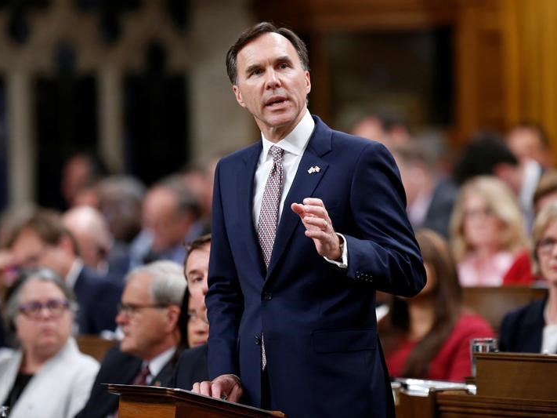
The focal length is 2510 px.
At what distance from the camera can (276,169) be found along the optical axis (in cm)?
695

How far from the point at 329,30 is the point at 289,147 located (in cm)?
1935

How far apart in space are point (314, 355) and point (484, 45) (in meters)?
19.4

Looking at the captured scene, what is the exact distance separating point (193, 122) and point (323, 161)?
20.0 metres

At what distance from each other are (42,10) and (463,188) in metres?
11.4

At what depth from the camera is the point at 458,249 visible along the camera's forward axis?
49.5ft

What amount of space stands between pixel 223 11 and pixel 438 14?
90.5 inches

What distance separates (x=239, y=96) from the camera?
7.09 metres

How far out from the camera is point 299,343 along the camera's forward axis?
21.8 feet

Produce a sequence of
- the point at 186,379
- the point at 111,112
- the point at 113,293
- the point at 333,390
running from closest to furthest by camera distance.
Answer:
the point at 333,390 → the point at 186,379 → the point at 113,293 → the point at 111,112

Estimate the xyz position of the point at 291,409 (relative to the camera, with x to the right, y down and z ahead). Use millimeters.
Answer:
(33, 535, 6703)

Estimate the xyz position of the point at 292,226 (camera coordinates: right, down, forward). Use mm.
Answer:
(38, 46, 6707)

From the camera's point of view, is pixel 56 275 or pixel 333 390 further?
pixel 56 275

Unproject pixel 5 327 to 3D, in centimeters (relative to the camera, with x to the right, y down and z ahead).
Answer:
(-166, 72, 1529)

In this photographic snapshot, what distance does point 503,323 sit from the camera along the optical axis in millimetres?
10338

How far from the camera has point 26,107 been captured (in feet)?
88.0

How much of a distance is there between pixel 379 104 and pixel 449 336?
1568 cm

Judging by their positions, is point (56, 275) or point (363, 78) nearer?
point (56, 275)

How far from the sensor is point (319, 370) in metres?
6.64

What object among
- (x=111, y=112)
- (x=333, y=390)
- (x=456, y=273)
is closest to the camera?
(x=333, y=390)

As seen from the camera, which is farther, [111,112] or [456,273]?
[111,112]

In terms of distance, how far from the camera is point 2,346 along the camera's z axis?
51.6 feet

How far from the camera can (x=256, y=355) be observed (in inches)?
269
